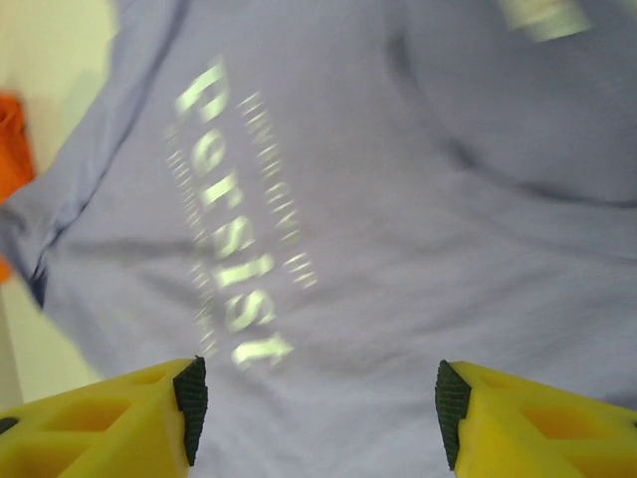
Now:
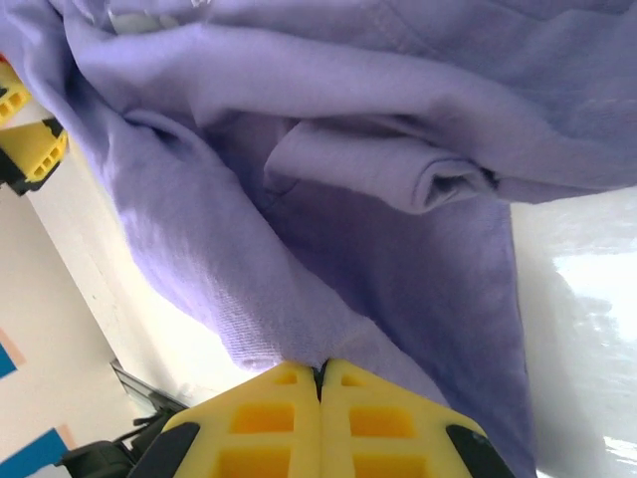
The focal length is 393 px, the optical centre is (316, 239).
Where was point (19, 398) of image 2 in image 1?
out of view
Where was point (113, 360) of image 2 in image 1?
out of view
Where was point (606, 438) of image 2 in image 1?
out of view
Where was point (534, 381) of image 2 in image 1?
out of view
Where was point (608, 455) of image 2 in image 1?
out of view
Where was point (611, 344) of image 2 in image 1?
out of view
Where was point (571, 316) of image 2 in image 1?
out of view
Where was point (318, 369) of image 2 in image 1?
on the gripper
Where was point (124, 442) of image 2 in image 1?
out of view
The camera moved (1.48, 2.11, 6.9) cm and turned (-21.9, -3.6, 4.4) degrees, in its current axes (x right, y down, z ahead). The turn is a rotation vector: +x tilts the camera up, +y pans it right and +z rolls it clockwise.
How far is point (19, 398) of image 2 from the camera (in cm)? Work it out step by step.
Same point in image 1: out of view, so can't triangulate
Depth by eye ≈ 65.8 cm
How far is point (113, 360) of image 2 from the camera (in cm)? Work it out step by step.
Same point in image 1: out of view, so can't triangulate
Depth by eye ≈ 75.9 cm
